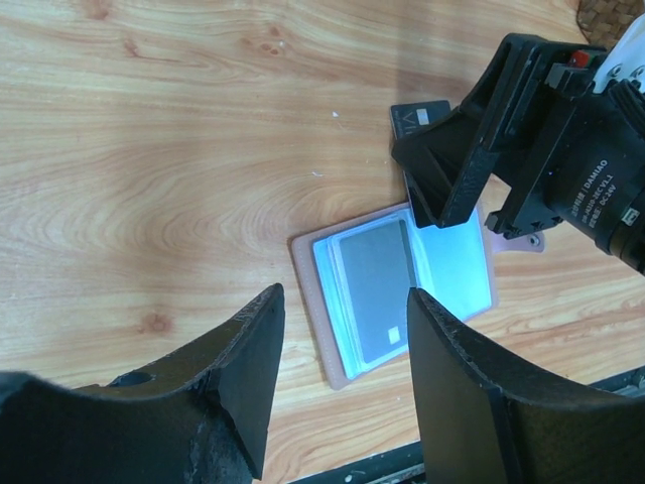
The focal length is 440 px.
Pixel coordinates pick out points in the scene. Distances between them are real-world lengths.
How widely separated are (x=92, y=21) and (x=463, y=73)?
0.238 metres

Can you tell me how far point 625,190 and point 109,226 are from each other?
240 mm

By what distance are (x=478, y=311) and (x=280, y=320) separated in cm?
23.9

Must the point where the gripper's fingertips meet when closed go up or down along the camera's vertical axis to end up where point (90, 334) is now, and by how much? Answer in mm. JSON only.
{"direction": "down", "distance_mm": 28}

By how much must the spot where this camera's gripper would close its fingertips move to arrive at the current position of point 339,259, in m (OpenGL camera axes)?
(0.003, 0.008, -0.123)

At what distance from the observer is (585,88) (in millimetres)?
174

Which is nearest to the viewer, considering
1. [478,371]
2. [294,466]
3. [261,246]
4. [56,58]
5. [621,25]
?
[478,371]

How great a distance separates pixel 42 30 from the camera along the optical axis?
207 mm

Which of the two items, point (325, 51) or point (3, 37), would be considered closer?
point (3, 37)

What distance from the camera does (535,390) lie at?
2.58 inches

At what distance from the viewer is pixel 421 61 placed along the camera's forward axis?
300mm

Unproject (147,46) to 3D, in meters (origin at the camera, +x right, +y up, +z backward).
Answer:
(-0.088, 0.099, -0.226)

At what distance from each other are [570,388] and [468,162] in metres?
0.157

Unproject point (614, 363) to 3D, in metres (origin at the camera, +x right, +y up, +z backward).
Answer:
(0.310, -0.129, -0.439)

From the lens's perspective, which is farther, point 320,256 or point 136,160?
point 320,256

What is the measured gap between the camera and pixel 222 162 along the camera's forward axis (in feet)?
0.809

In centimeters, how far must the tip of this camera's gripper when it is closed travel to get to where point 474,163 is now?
10.6

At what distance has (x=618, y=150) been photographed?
0.180 metres

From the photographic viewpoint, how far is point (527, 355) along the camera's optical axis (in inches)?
14.72

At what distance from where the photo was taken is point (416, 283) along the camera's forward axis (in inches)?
11.87

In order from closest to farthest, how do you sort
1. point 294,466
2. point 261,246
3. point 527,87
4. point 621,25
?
point 527,87 → point 261,246 → point 294,466 → point 621,25

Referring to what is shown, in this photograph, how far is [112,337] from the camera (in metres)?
0.229

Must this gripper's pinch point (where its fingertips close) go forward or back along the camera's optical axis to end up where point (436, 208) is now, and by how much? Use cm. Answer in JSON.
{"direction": "forward", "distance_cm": 10.0}

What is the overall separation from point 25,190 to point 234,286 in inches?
4.33

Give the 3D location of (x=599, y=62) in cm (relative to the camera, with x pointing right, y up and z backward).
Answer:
(12.0, 7.8, -18.0)

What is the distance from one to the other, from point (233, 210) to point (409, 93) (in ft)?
0.481

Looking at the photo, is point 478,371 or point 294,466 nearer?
point 478,371
